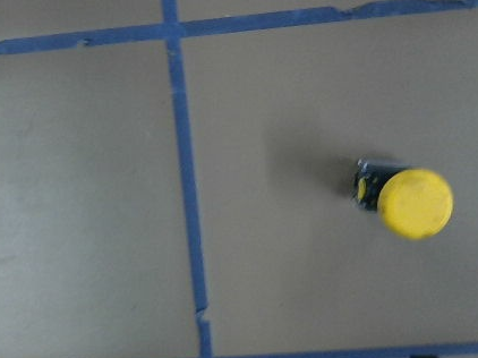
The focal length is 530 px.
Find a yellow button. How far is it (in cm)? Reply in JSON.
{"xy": [416, 197], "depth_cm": 27.9}
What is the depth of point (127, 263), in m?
0.38
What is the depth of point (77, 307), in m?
0.39
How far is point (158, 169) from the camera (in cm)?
36.0
